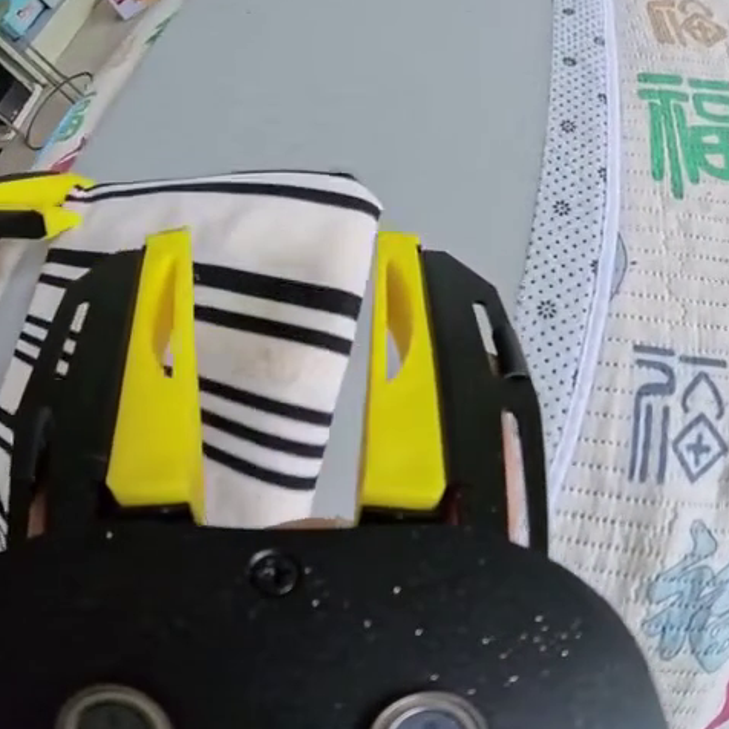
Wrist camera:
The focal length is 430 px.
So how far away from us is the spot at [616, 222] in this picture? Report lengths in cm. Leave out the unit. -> 27.6
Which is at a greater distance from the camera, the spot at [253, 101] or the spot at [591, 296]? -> spot at [253, 101]
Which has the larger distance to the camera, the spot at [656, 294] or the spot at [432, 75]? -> spot at [432, 75]
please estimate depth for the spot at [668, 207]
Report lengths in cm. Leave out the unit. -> 26.9
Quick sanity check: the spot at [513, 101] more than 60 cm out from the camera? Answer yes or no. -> No
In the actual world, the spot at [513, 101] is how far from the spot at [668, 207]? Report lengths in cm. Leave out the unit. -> 14.9
